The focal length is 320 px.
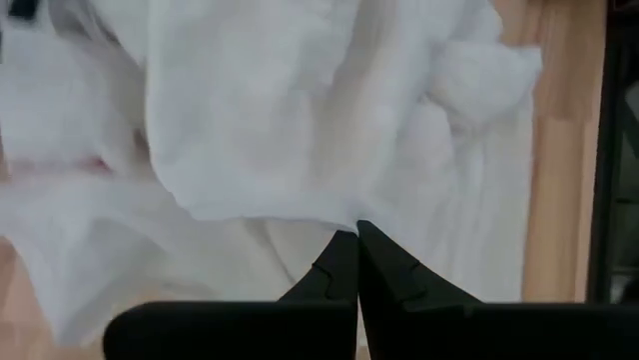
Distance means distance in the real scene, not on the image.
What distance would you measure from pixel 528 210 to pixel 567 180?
0.05 m

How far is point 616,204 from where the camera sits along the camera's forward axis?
0.28 metres

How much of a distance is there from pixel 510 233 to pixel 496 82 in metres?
0.13

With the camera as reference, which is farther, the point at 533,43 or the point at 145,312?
the point at 533,43

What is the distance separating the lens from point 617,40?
0.29m

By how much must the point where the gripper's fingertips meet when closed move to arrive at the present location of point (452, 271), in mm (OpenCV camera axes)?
(98, 54, 157)

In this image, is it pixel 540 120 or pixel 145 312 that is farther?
pixel 540 120

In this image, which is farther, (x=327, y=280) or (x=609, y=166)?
(x=609, y=166)

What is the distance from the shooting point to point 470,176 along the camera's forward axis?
0.27 metres

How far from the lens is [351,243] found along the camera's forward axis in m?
0.09

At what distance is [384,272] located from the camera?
0.232 ft

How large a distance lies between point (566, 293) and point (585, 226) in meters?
0.06

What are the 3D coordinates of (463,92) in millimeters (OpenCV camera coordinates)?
(104, -67, 237)

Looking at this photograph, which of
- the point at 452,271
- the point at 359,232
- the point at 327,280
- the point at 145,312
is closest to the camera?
the point at 145,312

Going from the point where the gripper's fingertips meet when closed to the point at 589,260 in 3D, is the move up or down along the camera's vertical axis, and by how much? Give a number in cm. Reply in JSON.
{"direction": "down", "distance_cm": 4.8}

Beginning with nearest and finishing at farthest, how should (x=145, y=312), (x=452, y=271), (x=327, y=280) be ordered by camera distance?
(x=145, y=312) < (x=327, y=280) < (x=452, y=271)

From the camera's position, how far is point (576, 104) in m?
0.29

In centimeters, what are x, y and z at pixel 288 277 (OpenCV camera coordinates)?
(-2.7, 7.5, 25.7)

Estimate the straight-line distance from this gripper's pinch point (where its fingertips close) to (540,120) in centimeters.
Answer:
27.3

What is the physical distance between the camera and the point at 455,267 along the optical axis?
26.8 centimetres

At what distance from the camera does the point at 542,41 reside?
297 mm

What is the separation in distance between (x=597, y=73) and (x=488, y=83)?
146 millimetres

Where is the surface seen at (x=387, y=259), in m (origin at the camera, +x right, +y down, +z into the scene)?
(0.016, 0.018, 0.077)

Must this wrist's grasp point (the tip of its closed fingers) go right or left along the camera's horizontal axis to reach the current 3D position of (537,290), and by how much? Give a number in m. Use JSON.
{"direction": "right", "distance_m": 0.175}

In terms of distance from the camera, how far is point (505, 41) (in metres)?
0.30

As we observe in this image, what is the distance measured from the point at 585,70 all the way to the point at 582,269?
0.18 m

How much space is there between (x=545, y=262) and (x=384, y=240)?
0.862 feet
